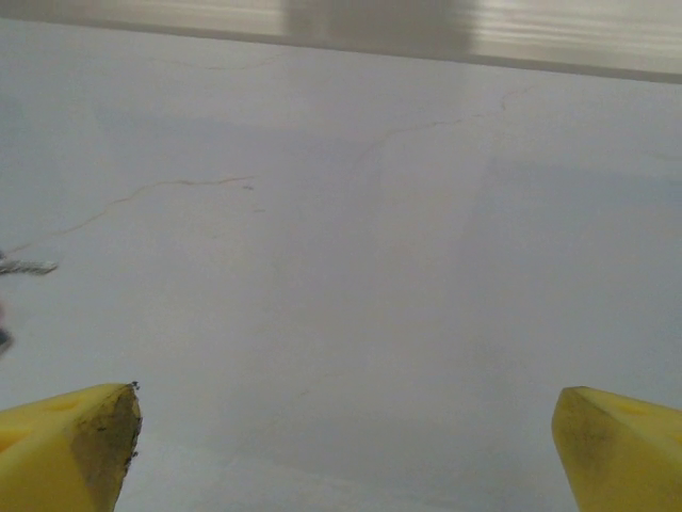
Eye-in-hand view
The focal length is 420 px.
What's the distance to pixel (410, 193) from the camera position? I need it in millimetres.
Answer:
261 mm
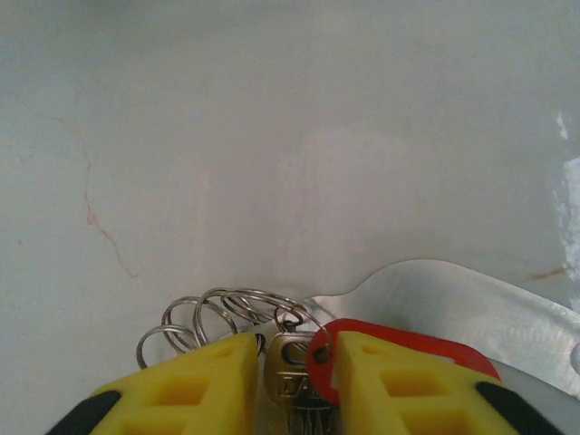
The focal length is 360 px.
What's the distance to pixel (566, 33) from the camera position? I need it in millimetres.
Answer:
96 mm
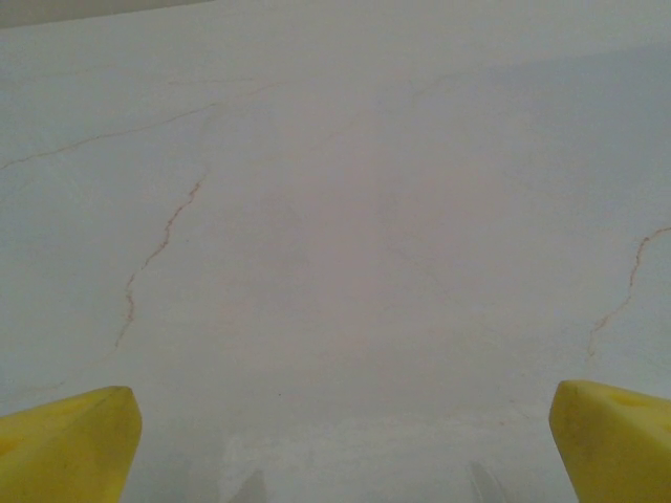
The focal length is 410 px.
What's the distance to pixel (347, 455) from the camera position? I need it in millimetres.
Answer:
134 mm
